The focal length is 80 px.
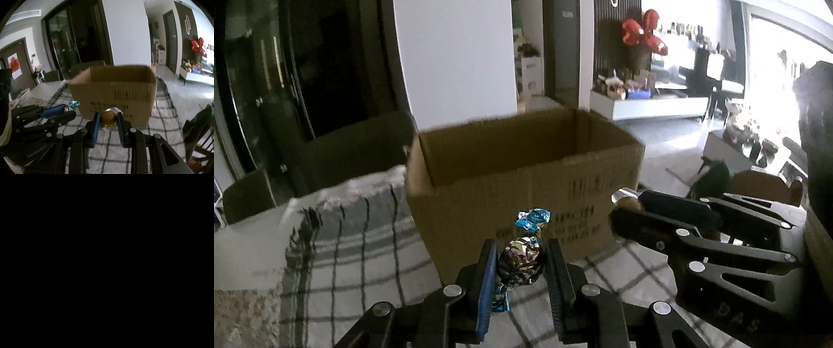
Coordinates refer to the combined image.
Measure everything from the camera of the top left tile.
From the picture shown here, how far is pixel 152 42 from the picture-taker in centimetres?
271.9

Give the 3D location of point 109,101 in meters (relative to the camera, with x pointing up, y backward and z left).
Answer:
(-0.021, -0.197, -0.002)

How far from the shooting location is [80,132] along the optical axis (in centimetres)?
7.2

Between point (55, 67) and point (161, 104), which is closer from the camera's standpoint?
point (161, 104)

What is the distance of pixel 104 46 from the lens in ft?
4.078

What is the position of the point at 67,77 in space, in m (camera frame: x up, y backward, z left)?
(0.360, -1.849, 1.021)

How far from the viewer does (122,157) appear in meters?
0.162

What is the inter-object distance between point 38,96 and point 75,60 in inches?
45.98

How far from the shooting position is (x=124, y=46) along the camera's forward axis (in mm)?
1051

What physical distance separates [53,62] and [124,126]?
217.8 centimetres

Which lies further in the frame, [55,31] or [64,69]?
[64,69]

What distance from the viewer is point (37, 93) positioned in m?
0.611

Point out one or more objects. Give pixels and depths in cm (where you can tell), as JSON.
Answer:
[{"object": "box", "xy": [113, 93], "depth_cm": 18.1}, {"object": "wooden chair", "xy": [200, 147]}, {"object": "clear wrapper", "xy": [108, 119]}, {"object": "blue candy", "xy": [73, 105], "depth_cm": 13.9}]

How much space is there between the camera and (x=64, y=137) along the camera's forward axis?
0.064 meters

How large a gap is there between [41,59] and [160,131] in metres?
2.565

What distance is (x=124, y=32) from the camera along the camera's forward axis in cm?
92.9

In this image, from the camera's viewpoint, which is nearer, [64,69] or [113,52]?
[113,52]

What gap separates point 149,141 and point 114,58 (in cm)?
127.6
